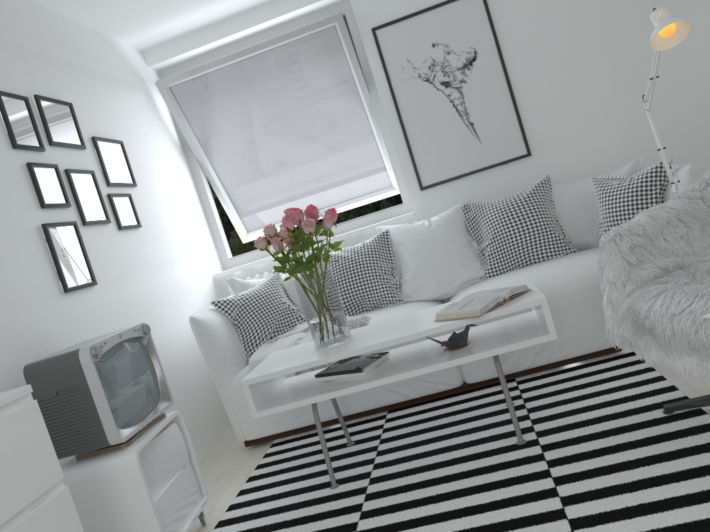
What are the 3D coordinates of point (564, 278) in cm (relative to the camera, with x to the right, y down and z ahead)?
(100, 6, 293)

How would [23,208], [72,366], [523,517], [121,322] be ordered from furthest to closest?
1. [121,322]
2. [23,208]
3. [72,366]
4. [523,517]

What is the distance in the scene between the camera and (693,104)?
145 inches

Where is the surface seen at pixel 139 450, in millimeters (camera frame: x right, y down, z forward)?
(-726, 624, 2075)

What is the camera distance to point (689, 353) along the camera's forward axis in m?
1.86

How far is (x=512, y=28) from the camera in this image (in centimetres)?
378

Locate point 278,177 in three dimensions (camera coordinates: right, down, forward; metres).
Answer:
(-0.56, -0.64, 4.46)

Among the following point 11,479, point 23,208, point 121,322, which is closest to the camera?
point 11,479

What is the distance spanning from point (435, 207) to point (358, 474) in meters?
2.00

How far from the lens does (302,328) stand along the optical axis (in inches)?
133

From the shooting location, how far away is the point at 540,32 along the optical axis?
3.76m

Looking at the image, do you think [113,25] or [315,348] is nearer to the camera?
[315,348]

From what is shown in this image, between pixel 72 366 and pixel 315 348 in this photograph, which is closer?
pixel 72 366

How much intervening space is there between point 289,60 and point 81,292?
6.79 ft

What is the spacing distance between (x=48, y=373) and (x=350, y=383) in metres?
1.08

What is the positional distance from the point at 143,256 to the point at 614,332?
241 centimetres

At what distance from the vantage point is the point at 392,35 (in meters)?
3.89

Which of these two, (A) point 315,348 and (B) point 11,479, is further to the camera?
(A) point 315,348

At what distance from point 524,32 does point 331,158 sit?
151 cm

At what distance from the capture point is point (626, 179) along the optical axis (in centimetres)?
306

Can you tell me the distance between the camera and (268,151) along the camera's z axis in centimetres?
434

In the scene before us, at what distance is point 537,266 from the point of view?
3.21 m

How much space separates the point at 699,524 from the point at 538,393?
1.21 meters
